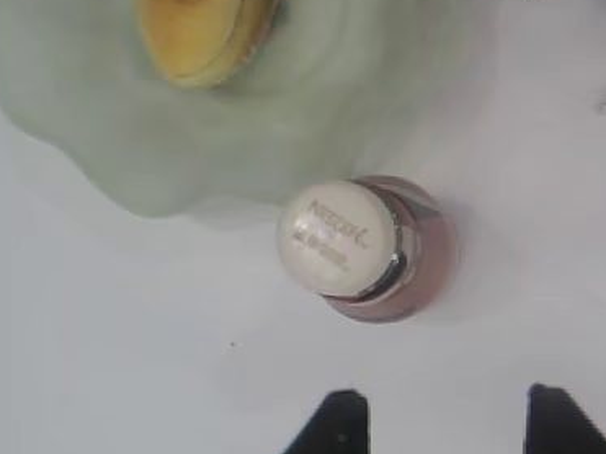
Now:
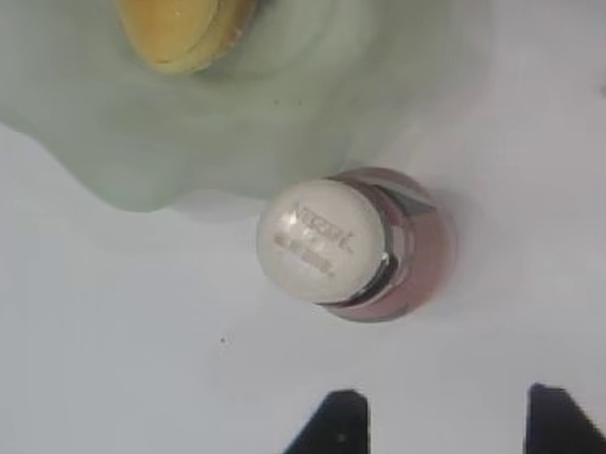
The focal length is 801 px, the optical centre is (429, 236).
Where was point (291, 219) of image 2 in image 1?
[309, 216]
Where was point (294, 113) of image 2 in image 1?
[305, 126]
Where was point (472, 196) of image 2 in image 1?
[475, 207]
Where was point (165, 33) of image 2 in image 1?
[185, 49]
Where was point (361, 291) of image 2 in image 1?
[372, 287]
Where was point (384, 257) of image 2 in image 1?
[394, 256]
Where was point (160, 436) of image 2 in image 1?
[171, 438]
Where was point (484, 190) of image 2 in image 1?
[486, 201]
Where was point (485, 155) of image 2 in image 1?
[487, 168]
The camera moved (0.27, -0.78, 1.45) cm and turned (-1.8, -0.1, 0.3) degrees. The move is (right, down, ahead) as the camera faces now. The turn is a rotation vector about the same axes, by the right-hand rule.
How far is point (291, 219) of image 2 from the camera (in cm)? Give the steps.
Match in image 1: (309, 216)
Lens distortion: small
Without the rotation = (309, 216) rotated by (1.8, 0.1, -0.3) degrees = (310, 191)
Shift in y = 191 - 219 = -28 px
Pixels from centre = 191 - 236 = -45 px
Depth = (focal length * move down - pixels from centre * move ahead) / shift = (801 * (-0.78) - (-45) * 1.45) / (-28) = (-624.78 - (-65.25)) / (-28) = -559.53 / (-28) = 20.0 cm
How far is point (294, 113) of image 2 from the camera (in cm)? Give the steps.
Match in image 1: (305, 126)
Lens distortion: small
Without the rotation = (305, 126) rotated by (1.8, 0.1, -0.3) degrees = (305, 101)
Shift in y = 101 - 113 = -12 px
Pixels from centre = 101 - 236 = -135 px
Depth = (focal length * move down - pixels from centre * move ahead) / shift = (801 * (-0.78) - (-135) * 1.45) / (-12) = (-624.78 - (-195.75)) / (-12) = -429.03 / (-12) = 35.8 cm
